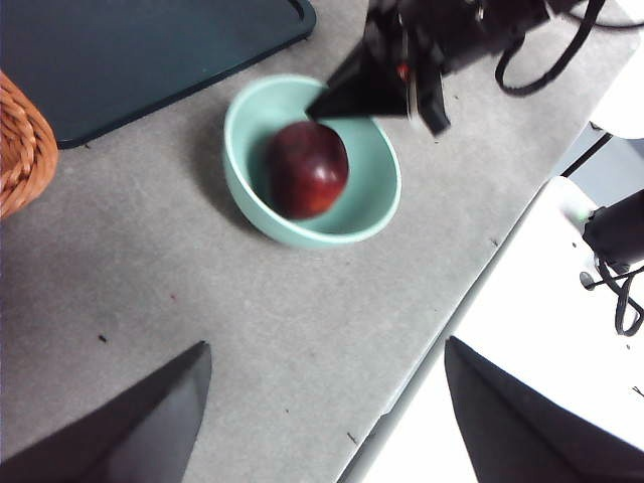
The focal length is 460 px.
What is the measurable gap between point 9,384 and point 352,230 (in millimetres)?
206

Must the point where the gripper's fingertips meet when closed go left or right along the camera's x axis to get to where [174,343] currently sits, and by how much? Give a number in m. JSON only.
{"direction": "left", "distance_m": 0.091}

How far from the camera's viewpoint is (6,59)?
0.284 m

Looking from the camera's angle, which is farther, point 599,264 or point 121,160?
point 599,264

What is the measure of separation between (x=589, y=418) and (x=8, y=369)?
0.410 m

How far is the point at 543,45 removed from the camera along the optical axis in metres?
0.585

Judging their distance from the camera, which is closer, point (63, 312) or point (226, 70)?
point (63, 312)

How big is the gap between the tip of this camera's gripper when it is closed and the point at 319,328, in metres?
0.188

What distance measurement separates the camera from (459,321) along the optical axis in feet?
1.186

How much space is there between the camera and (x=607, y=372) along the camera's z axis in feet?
1.331

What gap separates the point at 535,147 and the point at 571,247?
0.116 m

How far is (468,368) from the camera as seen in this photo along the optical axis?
0.102 meters

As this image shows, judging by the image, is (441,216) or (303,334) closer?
(303,334)

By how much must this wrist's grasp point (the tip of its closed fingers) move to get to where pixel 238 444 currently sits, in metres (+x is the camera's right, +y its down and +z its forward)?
(-0.052, 0.085, 0.138)

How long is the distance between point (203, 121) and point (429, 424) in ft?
0.873

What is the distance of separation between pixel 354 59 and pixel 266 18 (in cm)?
13.0

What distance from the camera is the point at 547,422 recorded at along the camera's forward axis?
3.14 inches

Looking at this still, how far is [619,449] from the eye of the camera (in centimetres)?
7.2

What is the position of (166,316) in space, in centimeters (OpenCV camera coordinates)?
(-9.6, 4.4, 27.0)

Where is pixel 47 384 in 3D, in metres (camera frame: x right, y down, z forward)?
(-0.143, 0.073, 0.233)

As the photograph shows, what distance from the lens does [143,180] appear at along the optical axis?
295 millimetres

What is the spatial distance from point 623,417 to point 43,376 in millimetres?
437

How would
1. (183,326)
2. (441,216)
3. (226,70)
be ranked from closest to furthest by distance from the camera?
(183,326)
(226,70)
(441,216)

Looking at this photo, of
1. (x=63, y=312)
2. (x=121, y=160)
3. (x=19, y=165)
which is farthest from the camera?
(x=121, y=160)

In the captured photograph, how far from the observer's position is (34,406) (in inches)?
8.95

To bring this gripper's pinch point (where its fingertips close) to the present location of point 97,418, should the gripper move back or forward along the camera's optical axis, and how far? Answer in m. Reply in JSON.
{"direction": "back", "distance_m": 0.040}

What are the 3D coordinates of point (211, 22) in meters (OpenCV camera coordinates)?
(-0.094, -0.175, 0.366)
